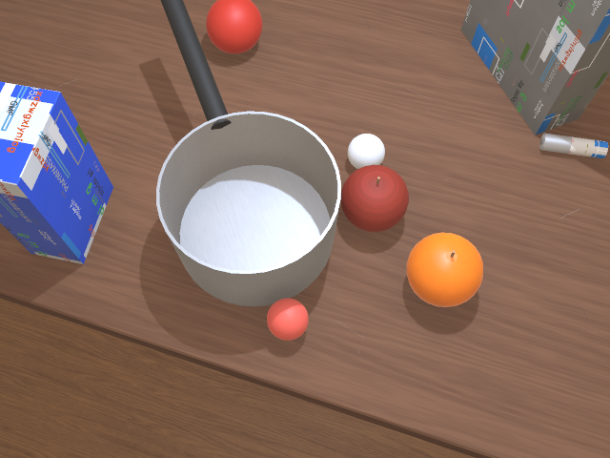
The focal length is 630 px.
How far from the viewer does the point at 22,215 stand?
1.793 ft

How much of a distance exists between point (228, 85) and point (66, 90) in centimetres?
19.6

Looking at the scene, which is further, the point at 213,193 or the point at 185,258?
the point at 213,193

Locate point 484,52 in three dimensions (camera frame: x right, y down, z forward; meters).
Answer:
(0.209, -0.205, 0.742)

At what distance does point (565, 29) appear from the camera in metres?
0.598

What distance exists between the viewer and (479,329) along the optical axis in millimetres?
612

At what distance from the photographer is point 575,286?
2.072 ft

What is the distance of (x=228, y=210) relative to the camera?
2.175 ft

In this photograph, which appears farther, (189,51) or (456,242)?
(189,51)

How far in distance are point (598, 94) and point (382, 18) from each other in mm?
266

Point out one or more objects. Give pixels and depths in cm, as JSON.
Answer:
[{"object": "box", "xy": [35, 172], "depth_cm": 51.2}, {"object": "ball", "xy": [366, 151], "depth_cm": 65.5}]

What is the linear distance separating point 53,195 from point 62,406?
0.960 meters

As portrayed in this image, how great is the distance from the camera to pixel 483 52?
744 millimetres

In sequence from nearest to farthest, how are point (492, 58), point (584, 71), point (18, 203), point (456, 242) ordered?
point (18, 203), point (456, 242), point (584, 71), point (492, 58)

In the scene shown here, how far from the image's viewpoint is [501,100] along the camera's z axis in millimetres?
729

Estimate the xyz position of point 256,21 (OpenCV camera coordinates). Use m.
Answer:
(-0.056, -0.239, 0.718)

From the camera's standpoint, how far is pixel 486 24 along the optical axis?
717mm

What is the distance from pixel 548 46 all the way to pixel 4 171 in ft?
1.702
